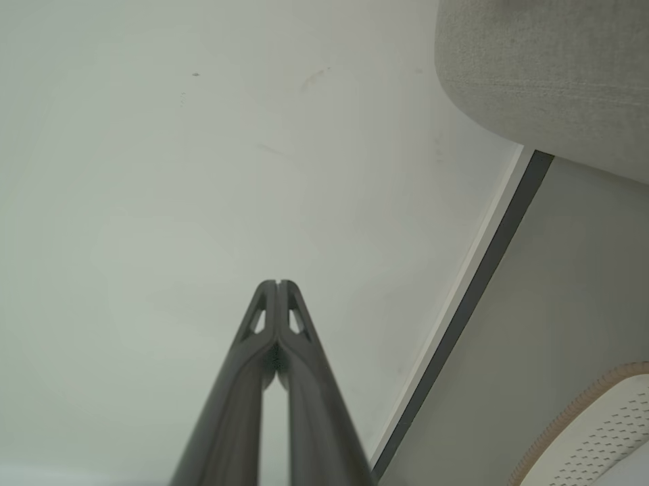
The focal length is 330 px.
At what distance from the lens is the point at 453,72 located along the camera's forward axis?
1.116ft

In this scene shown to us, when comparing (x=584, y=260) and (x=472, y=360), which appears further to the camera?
(x=472, y=360)

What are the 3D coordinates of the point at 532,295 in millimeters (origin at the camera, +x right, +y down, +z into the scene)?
(356, 93, 606)

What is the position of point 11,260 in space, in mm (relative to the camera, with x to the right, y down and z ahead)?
(-551, 28, 503)

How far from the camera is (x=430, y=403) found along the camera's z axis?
0.804 meters

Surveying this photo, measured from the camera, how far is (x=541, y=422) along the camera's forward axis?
53.8 cm

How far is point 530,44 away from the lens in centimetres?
23.9

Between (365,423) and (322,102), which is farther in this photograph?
(365,423)

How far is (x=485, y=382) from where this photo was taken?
0.666 metres

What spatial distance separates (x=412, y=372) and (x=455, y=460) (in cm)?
19.7

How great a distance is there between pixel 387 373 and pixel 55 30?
2.813 feet

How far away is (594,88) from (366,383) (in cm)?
70.9

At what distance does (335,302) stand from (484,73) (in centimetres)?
45.9

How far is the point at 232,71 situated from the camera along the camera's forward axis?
46.1 centimetres

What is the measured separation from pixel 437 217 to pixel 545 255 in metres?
0.187

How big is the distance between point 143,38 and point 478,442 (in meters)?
0.885

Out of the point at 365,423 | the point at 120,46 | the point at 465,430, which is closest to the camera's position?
the point at 120,46

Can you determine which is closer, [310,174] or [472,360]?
[310,174]

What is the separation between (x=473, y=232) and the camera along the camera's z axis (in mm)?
650

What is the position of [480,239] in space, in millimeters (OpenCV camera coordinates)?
(284, -4, 650)

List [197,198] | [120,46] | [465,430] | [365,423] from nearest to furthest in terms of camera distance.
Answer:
1. [120,46]
2. [197,198]
3. [465,430]
4. [365,423]

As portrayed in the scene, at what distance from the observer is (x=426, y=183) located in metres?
0.590

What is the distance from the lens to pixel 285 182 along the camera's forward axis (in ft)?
1.776
